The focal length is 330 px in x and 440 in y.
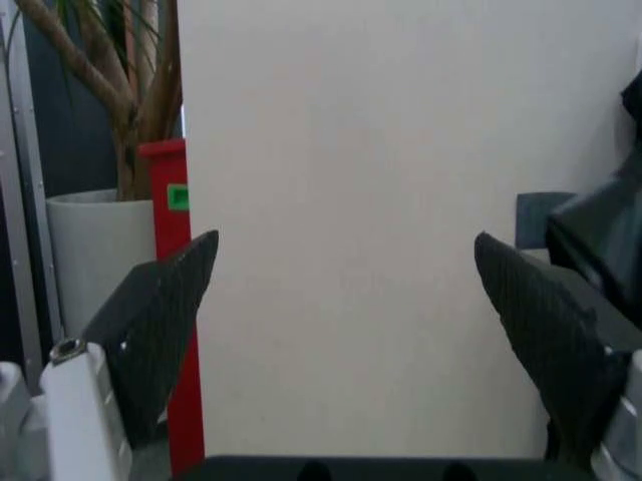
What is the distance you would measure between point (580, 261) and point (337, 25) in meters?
0.352

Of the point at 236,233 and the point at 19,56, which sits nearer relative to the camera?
the point at 236,233

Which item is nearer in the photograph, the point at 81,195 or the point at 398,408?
the point at 398,408

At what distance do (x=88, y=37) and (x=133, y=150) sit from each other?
0.228 m

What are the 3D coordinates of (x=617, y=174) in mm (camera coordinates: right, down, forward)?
(324, -56, 356)

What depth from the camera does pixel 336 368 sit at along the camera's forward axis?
1.611ft

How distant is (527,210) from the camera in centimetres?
42.0

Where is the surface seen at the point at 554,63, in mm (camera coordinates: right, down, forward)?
(283, -163, 393)

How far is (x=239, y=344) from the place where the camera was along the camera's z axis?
51.4 cm

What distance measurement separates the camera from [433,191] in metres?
0.436

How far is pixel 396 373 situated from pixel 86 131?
1.067m

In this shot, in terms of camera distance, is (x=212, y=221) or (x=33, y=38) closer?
(x=212, y=221)

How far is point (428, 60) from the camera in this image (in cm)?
41.7

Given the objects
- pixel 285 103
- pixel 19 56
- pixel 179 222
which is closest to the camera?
pixel 285 103

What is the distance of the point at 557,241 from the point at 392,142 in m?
0.212

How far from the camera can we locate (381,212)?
452 millimetres

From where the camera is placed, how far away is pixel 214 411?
0.538m

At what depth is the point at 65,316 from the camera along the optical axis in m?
0.797

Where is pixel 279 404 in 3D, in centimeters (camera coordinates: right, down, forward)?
(-6.6, 19.3, 51.5)

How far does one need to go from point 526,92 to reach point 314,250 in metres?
0.311

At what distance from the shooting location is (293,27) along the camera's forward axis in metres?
0.439

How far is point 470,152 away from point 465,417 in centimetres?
27.9

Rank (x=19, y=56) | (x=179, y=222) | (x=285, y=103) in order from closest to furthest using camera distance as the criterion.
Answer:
(x=285, y=103), (x=179, y=222), (x=19, y=56)
